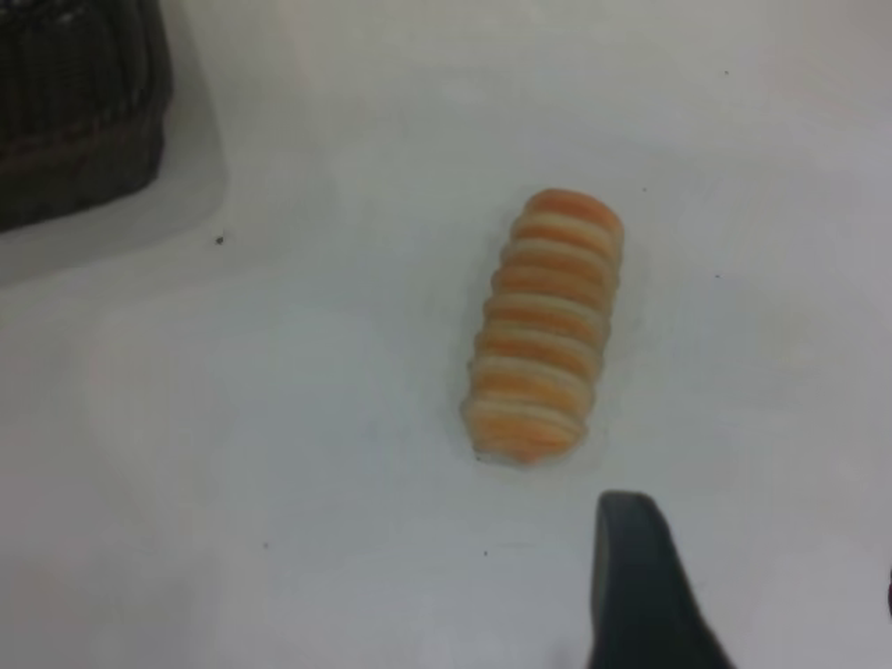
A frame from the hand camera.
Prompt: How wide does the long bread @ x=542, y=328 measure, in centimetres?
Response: 6.2 cm

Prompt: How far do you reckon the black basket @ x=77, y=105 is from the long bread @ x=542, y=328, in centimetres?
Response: 27.4 cm

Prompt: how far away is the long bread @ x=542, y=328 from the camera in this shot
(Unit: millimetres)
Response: 407 mm

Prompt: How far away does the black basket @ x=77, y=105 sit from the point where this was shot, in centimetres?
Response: 45.5 cm

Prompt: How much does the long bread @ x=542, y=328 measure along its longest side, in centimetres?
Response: 14.3 cm

